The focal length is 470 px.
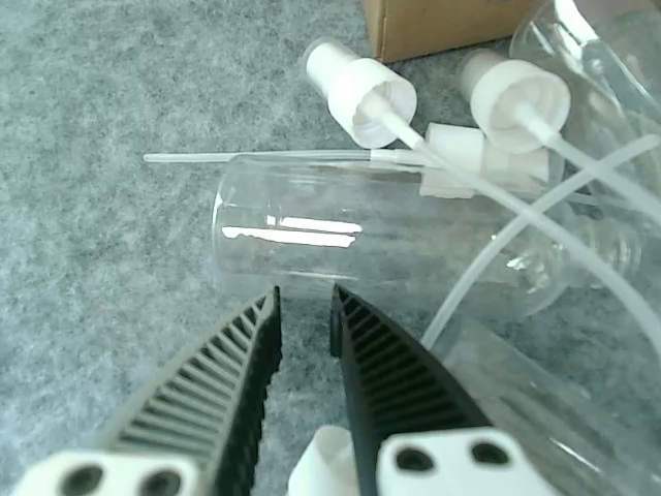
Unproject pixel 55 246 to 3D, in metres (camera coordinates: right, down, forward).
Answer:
(-0.092, -0.002, 0.158)

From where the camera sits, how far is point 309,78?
153mm

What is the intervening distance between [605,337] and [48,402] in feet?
0.56

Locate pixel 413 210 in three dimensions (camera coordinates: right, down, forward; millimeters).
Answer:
(25, -13, 139)

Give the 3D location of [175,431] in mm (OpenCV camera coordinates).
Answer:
(-28, 32, 84)

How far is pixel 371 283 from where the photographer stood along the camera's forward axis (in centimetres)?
14.1

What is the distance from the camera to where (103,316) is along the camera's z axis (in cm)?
15.1

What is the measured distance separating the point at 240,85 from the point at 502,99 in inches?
3.47

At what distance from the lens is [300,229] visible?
0.468ft

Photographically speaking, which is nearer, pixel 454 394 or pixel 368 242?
pixel 454 394

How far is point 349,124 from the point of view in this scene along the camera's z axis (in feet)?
0.42

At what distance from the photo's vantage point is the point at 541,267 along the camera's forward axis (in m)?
0.13

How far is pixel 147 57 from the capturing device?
168 millimetres

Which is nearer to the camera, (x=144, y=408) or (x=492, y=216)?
(x=144, y=408)

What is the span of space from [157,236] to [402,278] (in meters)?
0.08

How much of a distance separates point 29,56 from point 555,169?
0.615ft

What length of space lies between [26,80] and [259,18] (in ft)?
0.29

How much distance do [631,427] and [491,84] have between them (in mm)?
102

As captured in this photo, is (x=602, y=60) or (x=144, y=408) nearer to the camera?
(x=144, y=408)

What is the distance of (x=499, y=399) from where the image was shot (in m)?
0.13

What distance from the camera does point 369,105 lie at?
12.5 cm
